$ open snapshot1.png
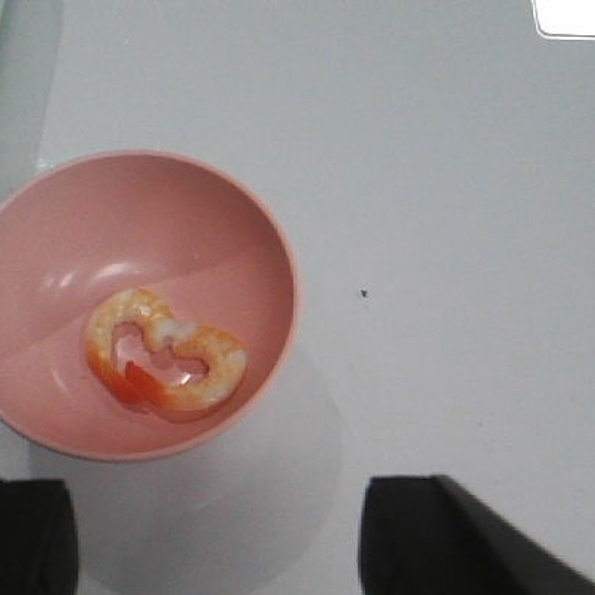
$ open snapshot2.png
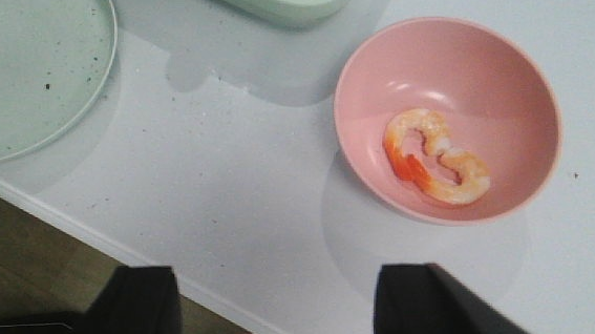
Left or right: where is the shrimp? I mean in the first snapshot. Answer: left
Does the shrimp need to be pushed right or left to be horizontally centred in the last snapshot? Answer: left
